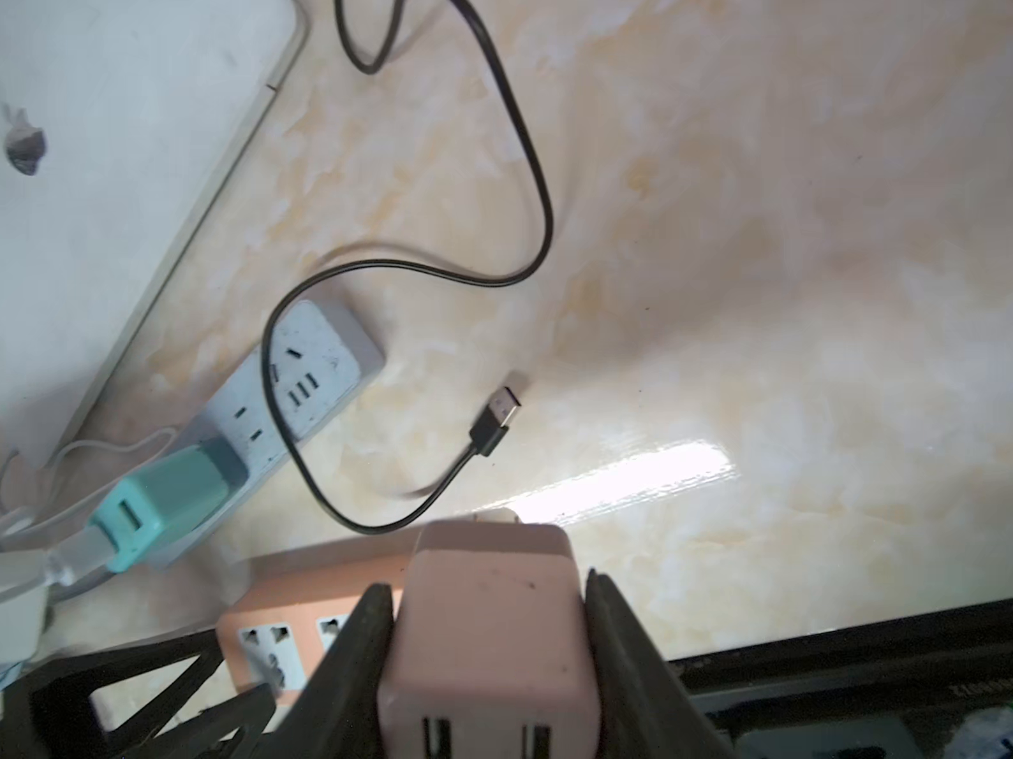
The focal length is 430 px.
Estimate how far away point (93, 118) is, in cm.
23.0
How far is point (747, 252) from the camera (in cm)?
17.1
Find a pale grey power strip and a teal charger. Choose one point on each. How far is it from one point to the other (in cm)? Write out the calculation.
Pale grey power strip: pixel (327, 359), depth ≈ 19.5 cm
Teal charger: pixel (170, 494), depth ≈ 17.7 cm
Gap in the image plane ≈ 7.9 cm
Depth gap = 19.5 - 17.7 = 1.8 cm
Total distance = sqrt(gap in the image plane^2 + depth gap^2) = sqrt(7.9^2 + 1.8^2) = 8.1 cm
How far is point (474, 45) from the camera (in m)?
0.188
